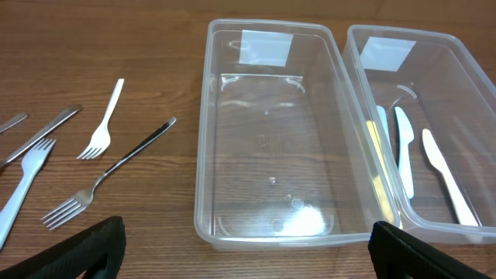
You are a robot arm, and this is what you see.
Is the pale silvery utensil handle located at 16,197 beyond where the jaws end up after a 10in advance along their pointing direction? Nope.
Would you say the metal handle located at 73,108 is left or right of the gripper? Left.
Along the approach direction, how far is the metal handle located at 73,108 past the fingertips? 11.3in.
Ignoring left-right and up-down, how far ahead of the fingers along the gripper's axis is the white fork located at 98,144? 9.4in.
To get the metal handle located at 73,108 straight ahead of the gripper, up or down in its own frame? Down.
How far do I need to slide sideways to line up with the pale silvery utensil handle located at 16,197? 10.8in to the left.
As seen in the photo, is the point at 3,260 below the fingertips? Yep.
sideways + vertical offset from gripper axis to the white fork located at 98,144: 8.2in to the left and 3.4in down.
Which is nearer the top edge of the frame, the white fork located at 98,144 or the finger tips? The white fork located at 98,144.
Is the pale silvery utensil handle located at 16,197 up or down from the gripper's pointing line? Down.
